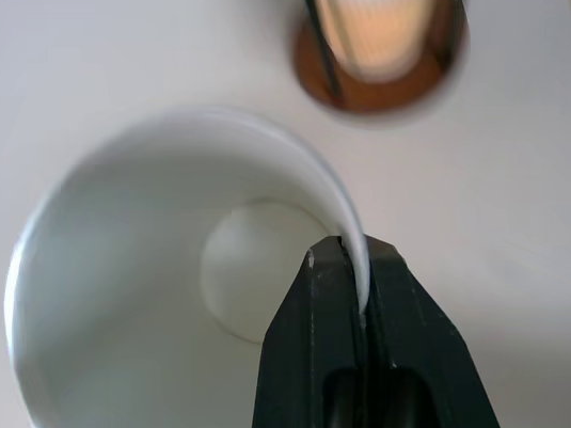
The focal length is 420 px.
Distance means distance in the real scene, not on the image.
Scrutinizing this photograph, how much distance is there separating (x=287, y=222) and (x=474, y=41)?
18.7 cm

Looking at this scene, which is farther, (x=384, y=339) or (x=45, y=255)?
(x=45, y=255)

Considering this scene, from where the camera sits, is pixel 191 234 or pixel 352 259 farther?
pixel 191 234

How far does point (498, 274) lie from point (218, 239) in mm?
156

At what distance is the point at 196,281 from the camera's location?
0.471ft

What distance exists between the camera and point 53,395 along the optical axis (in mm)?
81

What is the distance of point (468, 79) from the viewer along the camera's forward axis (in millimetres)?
240

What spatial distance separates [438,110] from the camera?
0.240 metres

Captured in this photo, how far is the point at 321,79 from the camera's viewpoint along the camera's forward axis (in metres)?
0.250

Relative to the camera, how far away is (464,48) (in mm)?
244

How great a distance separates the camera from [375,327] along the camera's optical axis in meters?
0.064

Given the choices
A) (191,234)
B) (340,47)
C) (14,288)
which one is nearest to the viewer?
(14,288)

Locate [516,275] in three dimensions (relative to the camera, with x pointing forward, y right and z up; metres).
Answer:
(0.215, 0.121, -0.033)

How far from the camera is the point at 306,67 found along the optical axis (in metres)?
0.254

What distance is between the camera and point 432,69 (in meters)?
0.236

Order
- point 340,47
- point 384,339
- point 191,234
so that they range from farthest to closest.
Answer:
point 340,47, point 191,234, point 384,339

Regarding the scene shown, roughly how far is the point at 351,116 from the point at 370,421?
0.208m

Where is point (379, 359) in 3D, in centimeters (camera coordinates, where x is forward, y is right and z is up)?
(6.0, 1.4, -2.1)

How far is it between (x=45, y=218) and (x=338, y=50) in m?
0.181

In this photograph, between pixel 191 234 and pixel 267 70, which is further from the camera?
pixel 267 70

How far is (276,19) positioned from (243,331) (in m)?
0.212

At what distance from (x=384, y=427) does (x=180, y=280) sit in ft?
0.294

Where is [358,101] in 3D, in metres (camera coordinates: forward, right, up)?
(0.241, 0.042, 0.065)
